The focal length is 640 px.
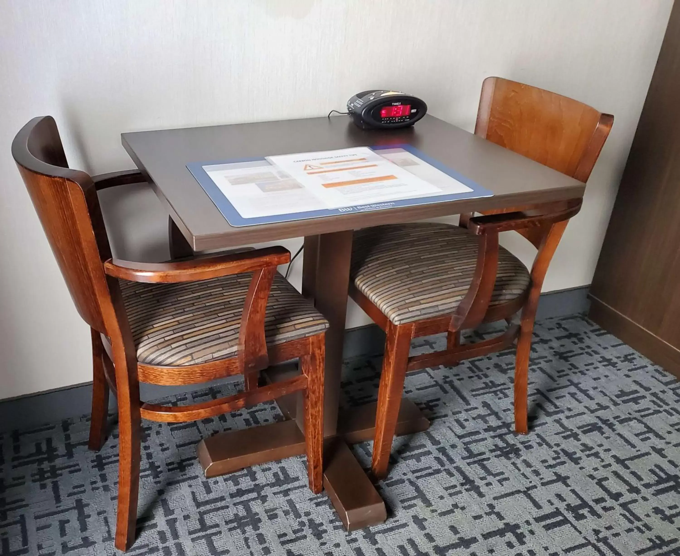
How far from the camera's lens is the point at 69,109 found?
1.46 m

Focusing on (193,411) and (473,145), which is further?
(473,145)

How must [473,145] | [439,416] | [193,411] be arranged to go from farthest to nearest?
[439,416] → [473,145] → [193,411]

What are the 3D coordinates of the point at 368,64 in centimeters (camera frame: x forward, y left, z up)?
(171, -8, 57)

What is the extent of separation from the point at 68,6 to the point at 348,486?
1.26 m

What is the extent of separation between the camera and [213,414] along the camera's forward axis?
133 centimetres

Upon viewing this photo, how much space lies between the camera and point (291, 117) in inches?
66.6

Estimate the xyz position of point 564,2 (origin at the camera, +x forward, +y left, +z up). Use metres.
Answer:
(1.88, -0.66, 0.81)

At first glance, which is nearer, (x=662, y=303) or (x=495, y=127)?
(x=495, y=127)

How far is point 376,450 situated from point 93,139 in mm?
1022

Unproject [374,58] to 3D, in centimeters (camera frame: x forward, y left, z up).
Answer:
(171, -9, 59)

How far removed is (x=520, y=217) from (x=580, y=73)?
2.96ft

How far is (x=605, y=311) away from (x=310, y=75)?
144 centimetres

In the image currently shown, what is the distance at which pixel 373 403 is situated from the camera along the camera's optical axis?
6.06ft

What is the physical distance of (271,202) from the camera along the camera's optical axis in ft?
3.80

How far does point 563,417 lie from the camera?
1.92 m

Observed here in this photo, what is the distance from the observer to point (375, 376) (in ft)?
6.70

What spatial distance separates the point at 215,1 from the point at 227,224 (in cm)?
69

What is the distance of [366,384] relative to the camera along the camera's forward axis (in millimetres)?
2006

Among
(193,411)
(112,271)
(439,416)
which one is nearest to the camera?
(112,271)

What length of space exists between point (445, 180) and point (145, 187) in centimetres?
78

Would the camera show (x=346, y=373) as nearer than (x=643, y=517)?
No

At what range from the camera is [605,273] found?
238 cm
